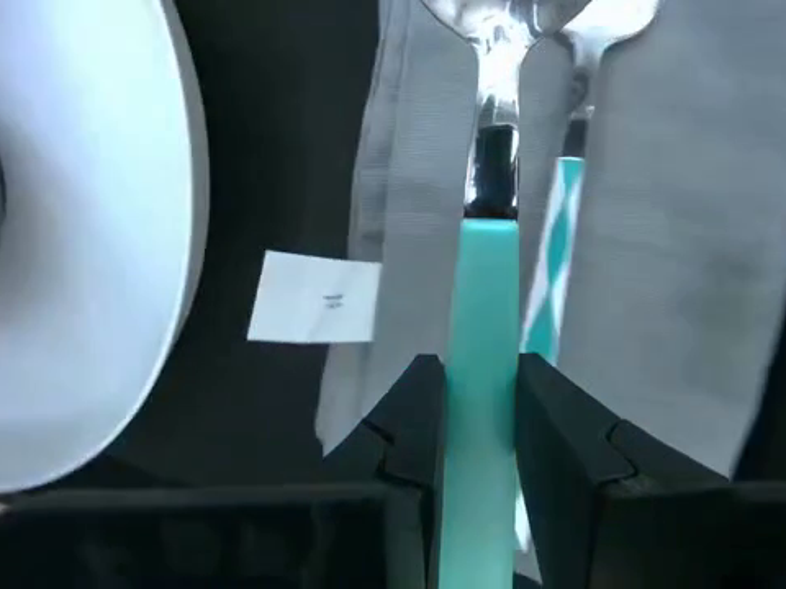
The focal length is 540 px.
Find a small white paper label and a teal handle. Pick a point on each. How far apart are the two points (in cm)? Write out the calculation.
Small white paper label: pixel (318, 292), depth ≈ 17.7 cm
Teal handle: pixel (478, 491), depth ≈ 9.9 cm
Gap across the image ≈ 6.0 cm
Depth gap = 17.7 - 9.9 = 7.8 cm
Straight-line distance = sqrt(gap across the image^2 + depth gap^2) = sqrt(6.0^2 + 7.8^2) = 9.8 cm
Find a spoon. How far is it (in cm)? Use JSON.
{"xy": [482, 275], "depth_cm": 10.4}
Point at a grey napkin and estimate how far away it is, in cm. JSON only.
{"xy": [722, 89], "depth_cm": 13.3}
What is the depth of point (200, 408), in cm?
21.0
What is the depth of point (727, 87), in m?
0.133
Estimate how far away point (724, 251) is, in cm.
14.5
